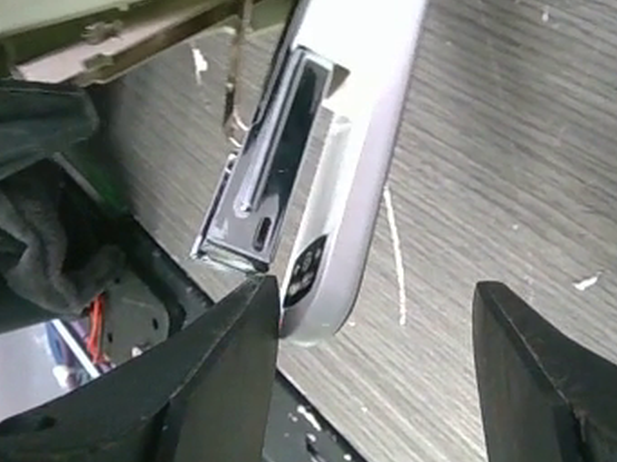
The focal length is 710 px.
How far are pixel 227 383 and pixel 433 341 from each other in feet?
0.456

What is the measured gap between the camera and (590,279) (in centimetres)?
18.3

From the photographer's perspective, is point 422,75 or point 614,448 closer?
point 614,448

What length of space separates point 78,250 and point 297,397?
0.486 ft

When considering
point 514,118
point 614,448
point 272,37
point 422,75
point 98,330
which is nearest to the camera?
point 614,448

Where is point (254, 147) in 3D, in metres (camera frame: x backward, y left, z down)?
(-0.150, 0.011, -0.017)

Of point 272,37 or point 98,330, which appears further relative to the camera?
point 98,330

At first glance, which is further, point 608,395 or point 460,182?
point 460,182

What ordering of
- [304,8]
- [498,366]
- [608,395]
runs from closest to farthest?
[608,395]
[498,366]
[304,8]

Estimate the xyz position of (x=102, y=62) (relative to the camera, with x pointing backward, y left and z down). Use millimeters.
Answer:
(-148, 41, -34)

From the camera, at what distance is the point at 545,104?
184 mm

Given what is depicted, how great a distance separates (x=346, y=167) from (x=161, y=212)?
21.6cm

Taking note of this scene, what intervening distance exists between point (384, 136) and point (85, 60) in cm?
6.3

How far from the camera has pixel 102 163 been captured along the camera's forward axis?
0.394m

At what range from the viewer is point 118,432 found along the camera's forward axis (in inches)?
2.90

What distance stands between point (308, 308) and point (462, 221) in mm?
87

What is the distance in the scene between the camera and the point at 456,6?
0.199 meters

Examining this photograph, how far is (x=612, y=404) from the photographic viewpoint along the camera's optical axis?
0.259 feet

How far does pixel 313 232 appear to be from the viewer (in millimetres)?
150

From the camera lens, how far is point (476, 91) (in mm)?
200

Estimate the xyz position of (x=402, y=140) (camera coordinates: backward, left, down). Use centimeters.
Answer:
(-22.5, -3.0, -2.9)

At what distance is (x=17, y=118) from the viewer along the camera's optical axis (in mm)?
134

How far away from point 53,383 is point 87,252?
0.165m
